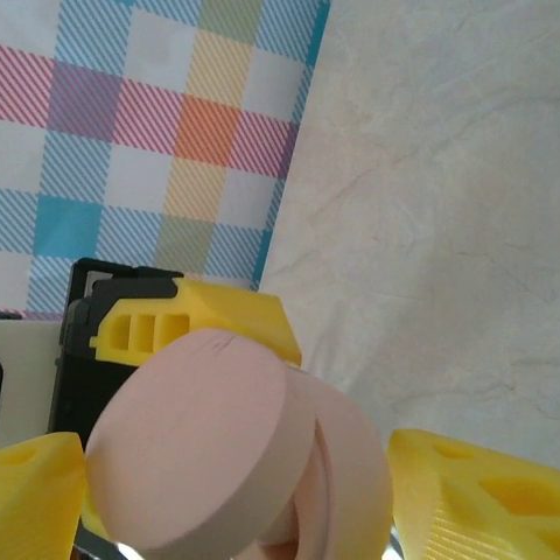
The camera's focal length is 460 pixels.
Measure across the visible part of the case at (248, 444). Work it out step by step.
Physical size ~ 5.8 cm
Endpoints: (88, 444), (380, 444)
Apparent size = 380 - 88 = 292 px
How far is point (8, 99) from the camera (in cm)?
58.1
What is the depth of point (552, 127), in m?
0.32
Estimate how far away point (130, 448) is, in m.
0.08
